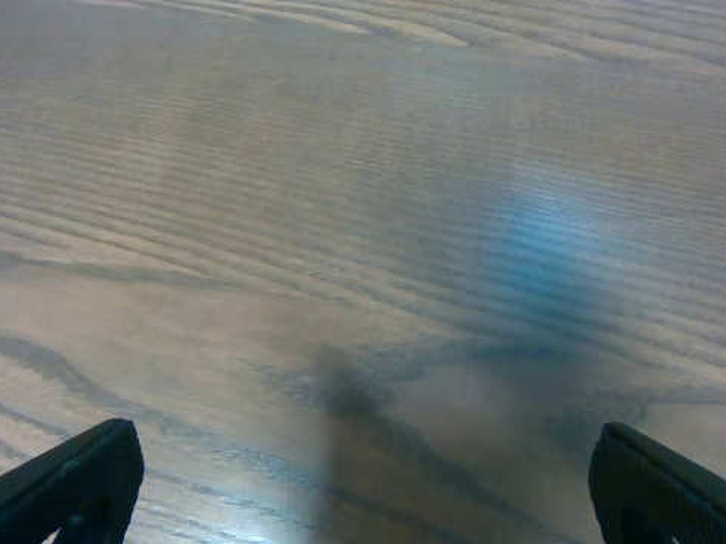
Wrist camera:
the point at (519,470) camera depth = 18.9 cm
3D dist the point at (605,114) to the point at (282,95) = 18.1 cm
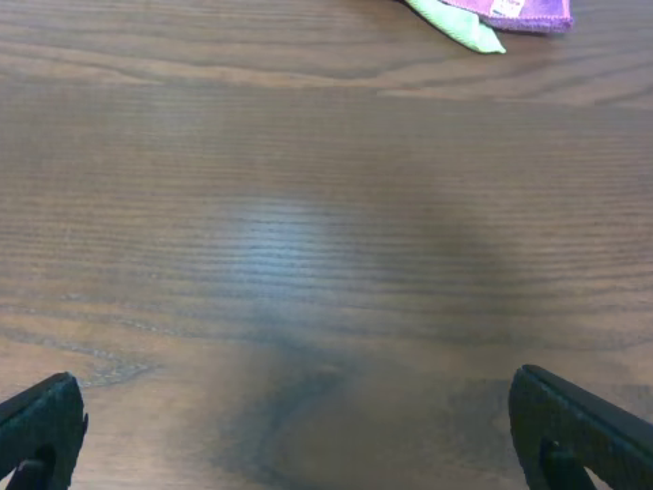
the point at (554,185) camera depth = 26.0 cm
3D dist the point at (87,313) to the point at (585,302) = 23.5 cm
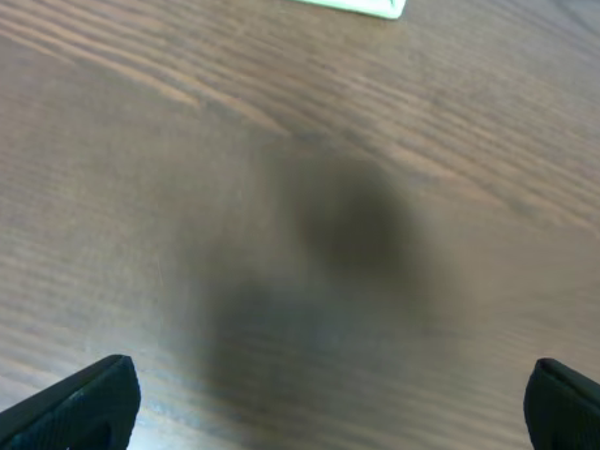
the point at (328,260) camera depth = 25.3 cm
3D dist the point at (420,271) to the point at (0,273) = 22.8 cm
